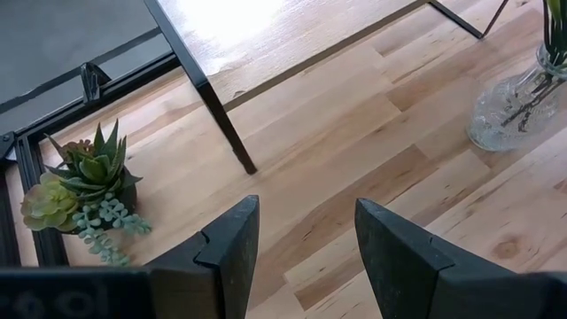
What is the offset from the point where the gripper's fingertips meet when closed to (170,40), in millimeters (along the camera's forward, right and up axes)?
(127, -106, 120)

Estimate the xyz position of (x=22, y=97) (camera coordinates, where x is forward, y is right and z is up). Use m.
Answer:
(1.715, -1.588, 0.392)

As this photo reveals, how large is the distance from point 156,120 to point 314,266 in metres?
0.310

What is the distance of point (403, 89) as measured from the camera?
40.8cm

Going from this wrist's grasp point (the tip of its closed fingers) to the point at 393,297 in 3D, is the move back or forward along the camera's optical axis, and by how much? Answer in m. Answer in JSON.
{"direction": "back", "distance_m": 0.033}

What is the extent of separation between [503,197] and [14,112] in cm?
230.7

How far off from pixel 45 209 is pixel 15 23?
2584 mm

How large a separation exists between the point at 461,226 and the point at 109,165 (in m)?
0.393

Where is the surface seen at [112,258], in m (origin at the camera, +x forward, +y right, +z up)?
(0.339, -0.205, -0.115)

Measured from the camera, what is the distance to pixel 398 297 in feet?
0.243

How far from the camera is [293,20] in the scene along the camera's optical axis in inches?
10.93

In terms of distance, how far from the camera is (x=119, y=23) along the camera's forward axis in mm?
1901

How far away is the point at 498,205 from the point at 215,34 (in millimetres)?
365

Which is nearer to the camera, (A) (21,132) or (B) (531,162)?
(B) (531,162)

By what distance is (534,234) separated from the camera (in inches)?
12.32

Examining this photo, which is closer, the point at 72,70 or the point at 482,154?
the point at 482,154

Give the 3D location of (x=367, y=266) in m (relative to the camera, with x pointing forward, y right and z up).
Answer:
(0.094, 0.027, -0.034)

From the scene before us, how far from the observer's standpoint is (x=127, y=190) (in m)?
0.324

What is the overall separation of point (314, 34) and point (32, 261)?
42.3 centimetres

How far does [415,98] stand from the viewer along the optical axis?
400 millimetres

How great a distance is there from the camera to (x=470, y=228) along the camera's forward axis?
323 millimetres

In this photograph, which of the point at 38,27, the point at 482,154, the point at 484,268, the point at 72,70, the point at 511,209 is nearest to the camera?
the point at 484,268

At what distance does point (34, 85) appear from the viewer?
5.731ft

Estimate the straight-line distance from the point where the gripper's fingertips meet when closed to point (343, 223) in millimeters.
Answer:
243

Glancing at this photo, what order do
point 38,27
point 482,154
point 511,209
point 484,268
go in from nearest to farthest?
point 484,268, point 511,209, point 482,154, point 38,27

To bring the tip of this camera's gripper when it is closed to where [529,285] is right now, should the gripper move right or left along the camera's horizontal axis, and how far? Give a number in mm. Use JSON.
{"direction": "right", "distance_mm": 23}

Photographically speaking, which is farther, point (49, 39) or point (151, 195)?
point (49, 39)
